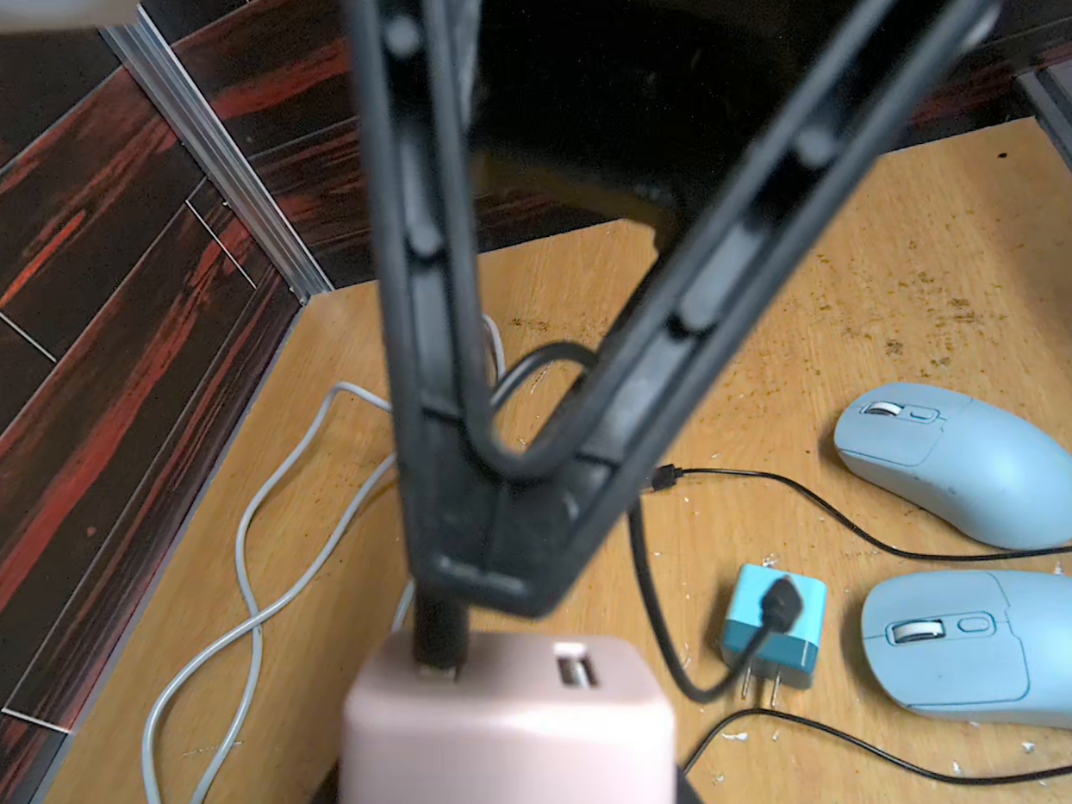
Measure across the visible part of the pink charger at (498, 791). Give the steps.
Physical span ≈ 4.0 cm
Edges: (339, 791), (675, 791)
Span in the image = 675 − 339 = 336 px
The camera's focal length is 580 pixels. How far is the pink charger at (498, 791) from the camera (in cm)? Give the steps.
Distance from the camera = focal length × physical span ÷ span in the image = 580 × 4.0 ÷ 336 = 6.9 cm
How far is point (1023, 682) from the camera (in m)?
0.223
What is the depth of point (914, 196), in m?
0.427
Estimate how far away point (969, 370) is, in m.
0.335
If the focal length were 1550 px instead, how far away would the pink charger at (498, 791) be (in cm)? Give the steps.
Distance from the camera = focal length × physical span ÷ span in the image = 1550 × 4.0 ÷ 336 = 18.5 cm
